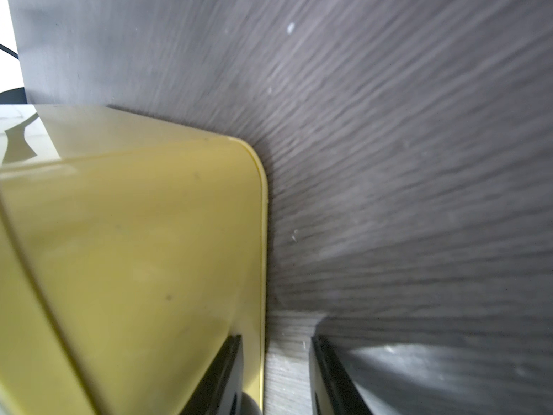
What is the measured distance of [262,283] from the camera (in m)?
0.100

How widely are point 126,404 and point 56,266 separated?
0.045 m

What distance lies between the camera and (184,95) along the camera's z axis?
0.106m

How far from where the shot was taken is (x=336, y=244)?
73 mm

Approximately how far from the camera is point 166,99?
0.384 feet

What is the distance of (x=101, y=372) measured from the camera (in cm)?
6.2

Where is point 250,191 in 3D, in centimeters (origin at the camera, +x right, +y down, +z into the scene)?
(-0.9, -0.5, 8.3)

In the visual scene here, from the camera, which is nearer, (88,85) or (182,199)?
(182,199)

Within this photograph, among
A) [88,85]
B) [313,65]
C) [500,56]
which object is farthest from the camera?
[88,85]

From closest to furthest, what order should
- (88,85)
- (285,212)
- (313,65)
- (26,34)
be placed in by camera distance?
(313,65) → (285,212) → (88,85) → (26,34)

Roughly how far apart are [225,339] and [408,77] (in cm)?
9.6

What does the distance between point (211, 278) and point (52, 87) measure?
0.378 m

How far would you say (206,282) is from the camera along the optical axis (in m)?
0.079

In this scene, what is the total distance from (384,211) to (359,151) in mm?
15

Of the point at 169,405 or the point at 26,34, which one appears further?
the point at 26,34

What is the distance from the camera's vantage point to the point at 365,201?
6.3cm

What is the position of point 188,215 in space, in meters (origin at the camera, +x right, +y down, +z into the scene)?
(-0.025, 0.002, 0.069)

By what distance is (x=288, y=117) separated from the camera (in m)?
0.072

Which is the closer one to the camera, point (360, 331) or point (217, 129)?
point (360, 331)

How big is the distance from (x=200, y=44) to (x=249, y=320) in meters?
0.102

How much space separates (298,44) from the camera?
0.207 ft

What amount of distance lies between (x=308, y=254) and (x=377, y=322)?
28mm

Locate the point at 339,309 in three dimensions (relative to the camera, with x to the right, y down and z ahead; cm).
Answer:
(2.1, 3.2, 8.0)
